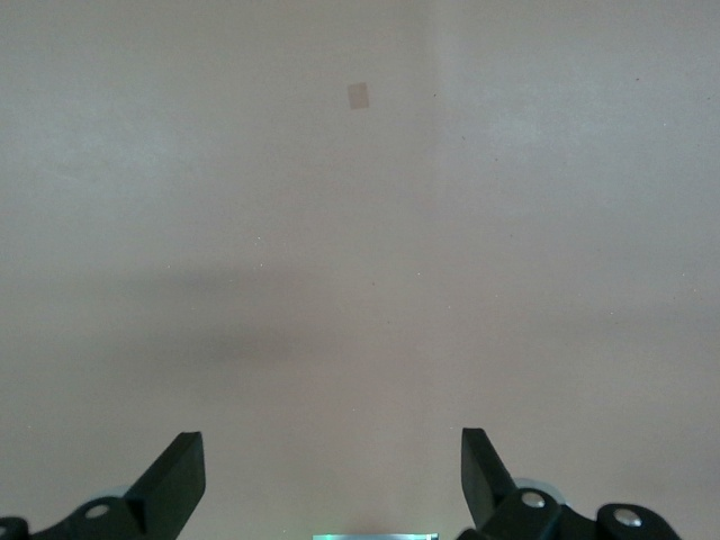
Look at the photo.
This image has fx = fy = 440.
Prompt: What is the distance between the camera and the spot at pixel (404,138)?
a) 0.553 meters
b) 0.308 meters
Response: a

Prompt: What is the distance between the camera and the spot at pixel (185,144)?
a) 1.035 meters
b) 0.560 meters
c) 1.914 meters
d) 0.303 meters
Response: b

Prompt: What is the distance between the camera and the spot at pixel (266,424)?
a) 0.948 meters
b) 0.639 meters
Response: b

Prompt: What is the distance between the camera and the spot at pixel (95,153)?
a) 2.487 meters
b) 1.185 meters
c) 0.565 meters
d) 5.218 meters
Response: c

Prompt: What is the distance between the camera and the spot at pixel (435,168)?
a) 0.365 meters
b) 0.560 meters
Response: b

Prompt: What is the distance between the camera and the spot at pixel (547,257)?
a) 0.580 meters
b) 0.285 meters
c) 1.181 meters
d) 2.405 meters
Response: a

